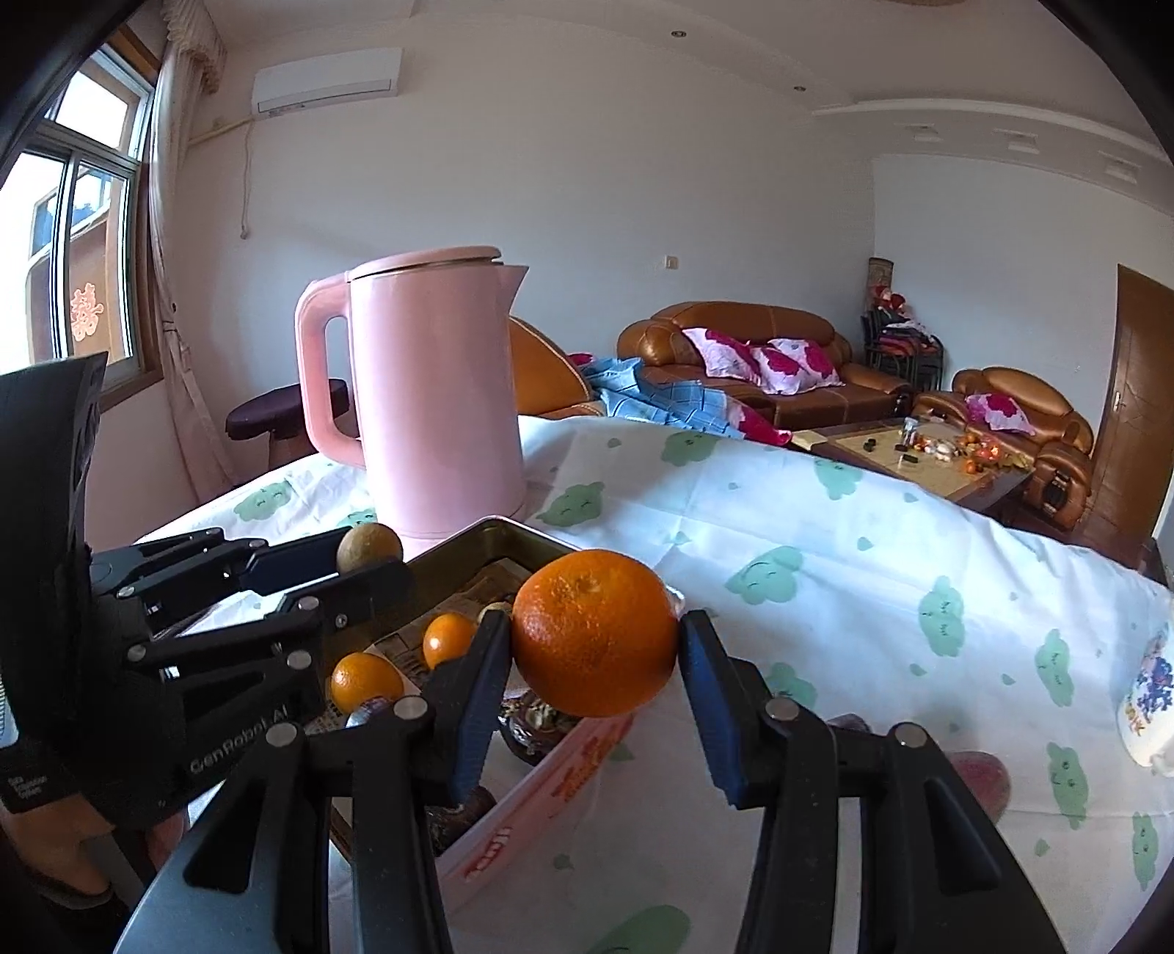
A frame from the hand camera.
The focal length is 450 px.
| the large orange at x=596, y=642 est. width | 4 cm |
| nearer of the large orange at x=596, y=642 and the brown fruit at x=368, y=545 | The large orange |
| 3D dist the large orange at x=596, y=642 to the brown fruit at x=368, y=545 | 10 cm |
